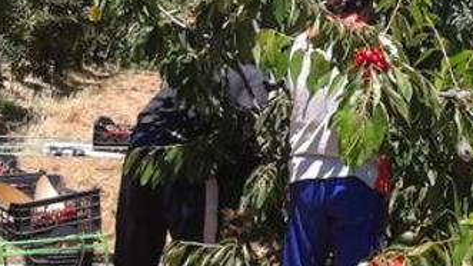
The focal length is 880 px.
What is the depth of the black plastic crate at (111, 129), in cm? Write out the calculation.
Edges: (92, 130), (131, 130)
Physical size ~ 36.7 cm
Size in pixels = 131 - 92 = 39 px
Depth = focal length * physical size / size in pixels = 880 * 36.7 / 39 = 828.1 cm
